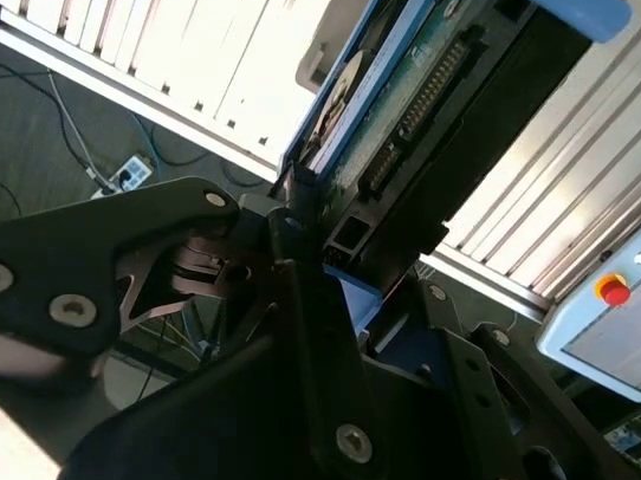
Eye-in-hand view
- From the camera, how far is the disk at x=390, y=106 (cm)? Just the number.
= 12.3
